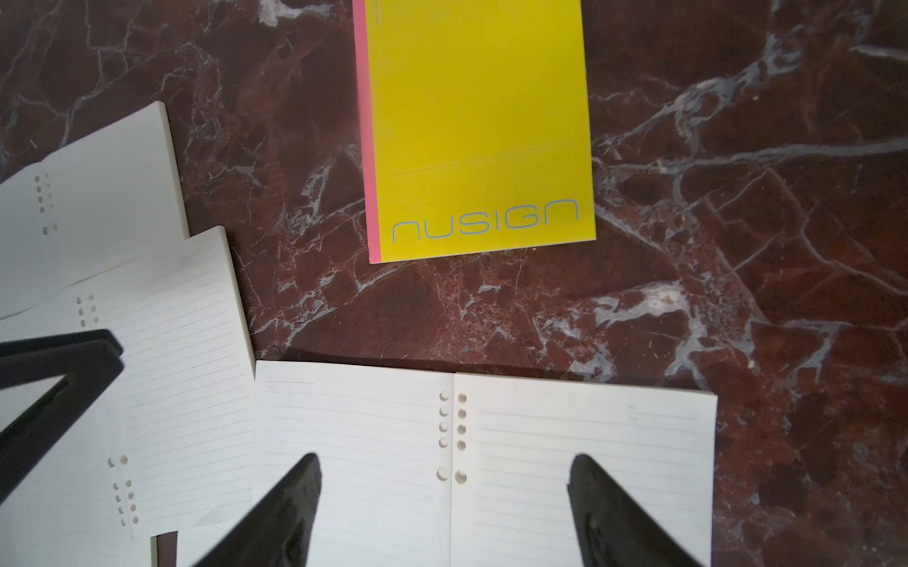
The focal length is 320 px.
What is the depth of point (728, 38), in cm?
18.1
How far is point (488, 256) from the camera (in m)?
0.213
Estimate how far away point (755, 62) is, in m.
0.178
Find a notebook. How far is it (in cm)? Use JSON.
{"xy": [471, 73], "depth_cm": 21.2}
